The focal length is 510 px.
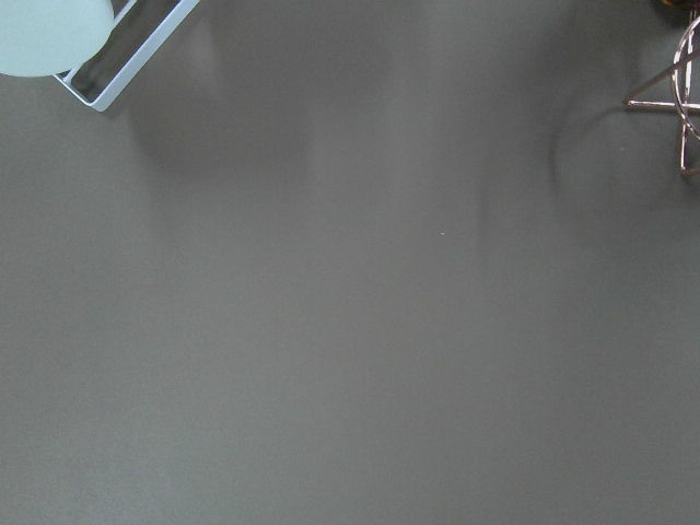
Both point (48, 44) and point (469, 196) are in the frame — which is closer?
point (48, 44)

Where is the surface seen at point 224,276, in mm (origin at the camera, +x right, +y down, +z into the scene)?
(-86, 7, 346)

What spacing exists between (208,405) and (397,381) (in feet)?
0.427

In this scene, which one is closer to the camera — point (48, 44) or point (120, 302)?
point (48, 44)

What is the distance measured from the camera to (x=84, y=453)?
351 millimetres

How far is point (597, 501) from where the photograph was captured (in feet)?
1.110

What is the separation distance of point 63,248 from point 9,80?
12.4 centimetres

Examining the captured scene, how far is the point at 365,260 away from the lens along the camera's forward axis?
34.3cm

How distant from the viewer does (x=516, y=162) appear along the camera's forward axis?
0.339 metres

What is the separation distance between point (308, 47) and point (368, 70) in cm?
4.3

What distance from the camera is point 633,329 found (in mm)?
337

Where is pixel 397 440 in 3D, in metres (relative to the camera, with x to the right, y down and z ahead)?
(0.032, 0.118, 0.343)

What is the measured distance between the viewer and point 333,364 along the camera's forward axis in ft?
1.129

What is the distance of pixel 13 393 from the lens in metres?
0.353

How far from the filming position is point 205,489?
1.142ft

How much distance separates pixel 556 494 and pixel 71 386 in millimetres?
338

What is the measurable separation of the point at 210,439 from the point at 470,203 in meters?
0.238

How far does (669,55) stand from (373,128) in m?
0.202

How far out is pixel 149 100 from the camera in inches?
13.69

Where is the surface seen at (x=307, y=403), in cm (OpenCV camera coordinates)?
(-2.9, 9.3, 34.5)
